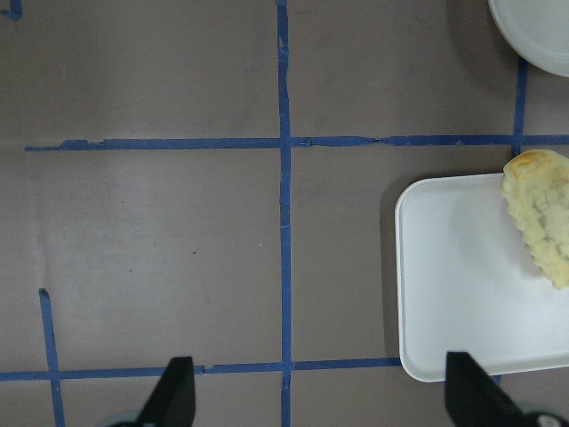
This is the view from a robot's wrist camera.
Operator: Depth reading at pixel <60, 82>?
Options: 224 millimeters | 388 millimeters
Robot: 388 millimeters
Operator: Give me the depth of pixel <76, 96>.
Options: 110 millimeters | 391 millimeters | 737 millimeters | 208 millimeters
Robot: 391 millimeters
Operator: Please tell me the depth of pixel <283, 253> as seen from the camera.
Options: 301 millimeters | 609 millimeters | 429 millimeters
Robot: 429 millimeters
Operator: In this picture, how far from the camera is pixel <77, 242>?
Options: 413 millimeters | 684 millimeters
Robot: 413 millimeters
